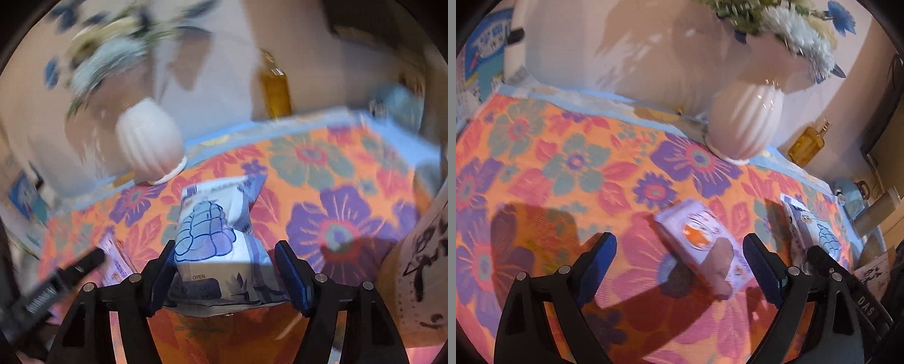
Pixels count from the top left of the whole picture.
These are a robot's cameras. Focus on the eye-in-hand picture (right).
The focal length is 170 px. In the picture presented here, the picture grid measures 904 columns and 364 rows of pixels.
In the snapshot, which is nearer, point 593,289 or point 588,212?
point 593,289

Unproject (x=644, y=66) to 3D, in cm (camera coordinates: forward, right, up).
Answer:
(23.1, -5.5, 19.8)

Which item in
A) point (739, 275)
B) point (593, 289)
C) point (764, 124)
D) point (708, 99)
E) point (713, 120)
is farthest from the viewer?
point (708, 99)

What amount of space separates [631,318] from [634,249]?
2.05 inches

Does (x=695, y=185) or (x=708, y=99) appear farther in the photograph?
(x=708, y=99)

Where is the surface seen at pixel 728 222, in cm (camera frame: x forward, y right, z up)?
(16.2, 5.0, -3.5)

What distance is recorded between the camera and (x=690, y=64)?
0.227 meters

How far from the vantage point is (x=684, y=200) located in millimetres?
143

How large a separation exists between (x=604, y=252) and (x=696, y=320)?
83 millimetres

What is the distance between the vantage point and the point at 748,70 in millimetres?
155

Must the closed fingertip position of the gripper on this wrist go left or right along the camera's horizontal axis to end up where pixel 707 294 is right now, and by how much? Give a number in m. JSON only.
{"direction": "right", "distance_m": 0.023}

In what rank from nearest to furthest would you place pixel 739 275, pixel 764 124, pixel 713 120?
pixel 739 275, pixel 764 124, pixel 713 120

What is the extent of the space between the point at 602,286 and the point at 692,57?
0.309 metres

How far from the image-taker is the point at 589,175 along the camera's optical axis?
0.143 m

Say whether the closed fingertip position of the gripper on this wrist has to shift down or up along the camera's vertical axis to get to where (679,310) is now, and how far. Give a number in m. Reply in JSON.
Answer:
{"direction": "down", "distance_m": 0.054}

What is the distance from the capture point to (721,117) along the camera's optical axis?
0.189 m

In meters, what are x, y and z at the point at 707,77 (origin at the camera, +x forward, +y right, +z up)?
(0.243, 0.049, 0.183)

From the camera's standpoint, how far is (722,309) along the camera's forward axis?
0.353 ft

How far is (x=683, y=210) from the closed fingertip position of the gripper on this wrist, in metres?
0.017

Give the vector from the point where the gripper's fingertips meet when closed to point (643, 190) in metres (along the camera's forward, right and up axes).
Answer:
(0.023, -0.031, 0.031)

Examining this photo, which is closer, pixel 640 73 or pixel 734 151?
pixel 734 151

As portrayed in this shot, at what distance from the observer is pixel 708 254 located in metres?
0.114

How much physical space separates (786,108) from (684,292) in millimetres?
350

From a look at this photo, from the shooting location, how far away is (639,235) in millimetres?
127

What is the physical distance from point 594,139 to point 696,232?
14.5cm

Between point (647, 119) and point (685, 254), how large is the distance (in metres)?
0.186

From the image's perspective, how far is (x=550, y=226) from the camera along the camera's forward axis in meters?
0.103
